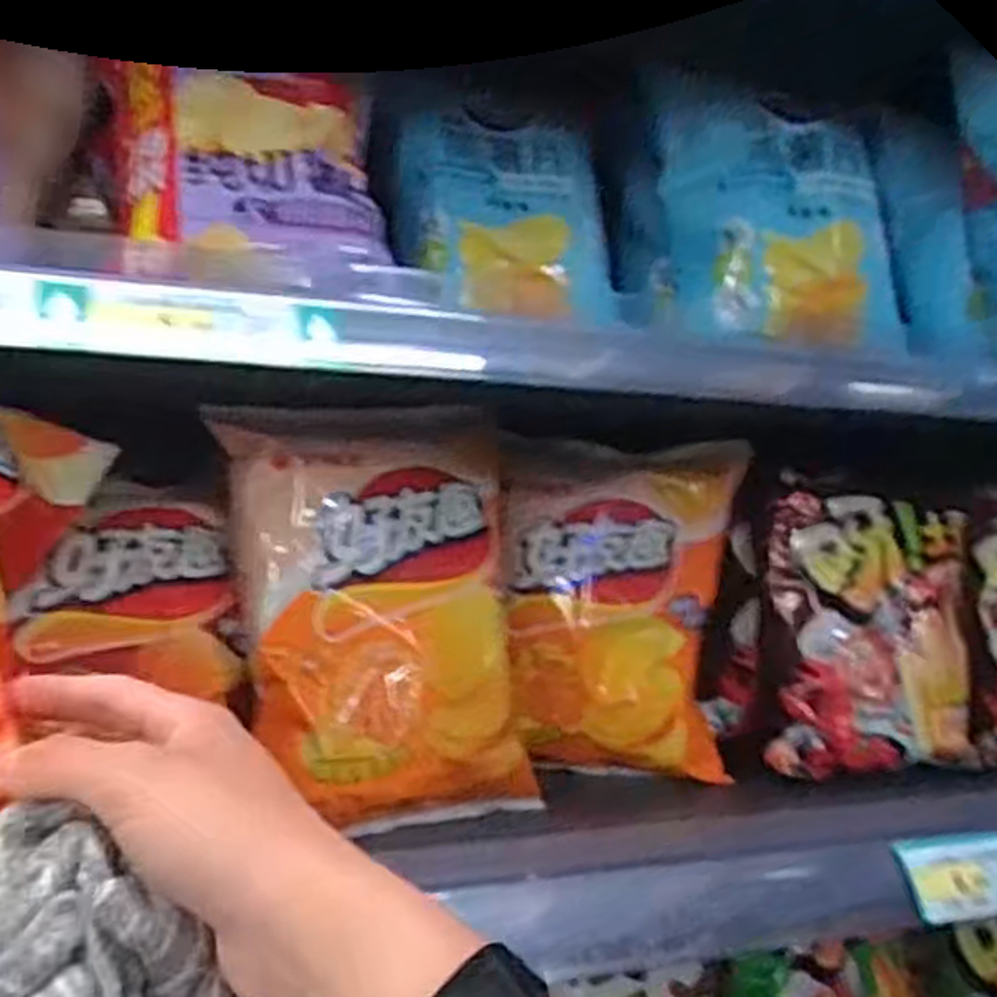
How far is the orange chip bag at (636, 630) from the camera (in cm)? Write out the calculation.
Opposite edges: (623, 452), (623, 771)
Physical size ≈ 19.7 cm
Size in the image = 771 - 452 = 319 px
Focal length ≈ 1060 px
Depth = focal length × physical size / size in the image = 1060 × 19.7 / 319 = 65.5 cm
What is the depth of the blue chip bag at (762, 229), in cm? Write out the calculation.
Opposite edges: (734, 87), (734, 335)
Physical size ≈ 15.7 cm
Size in the image = 335 - 87 = 248 px
Depth = focal length × physical size / size in the image = 1060 × 15.7 / 248 = 67.1 cm
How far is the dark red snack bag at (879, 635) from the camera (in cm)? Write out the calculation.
Opposite edges: (872, 493), (872, 773)
Physical size ≈ 17.7 cm
Size in the image = 773 - 493 = 280 px
Depth = focal length × physical size / size in the image = 1060 × 17.7 / 280 = 67.0 cm
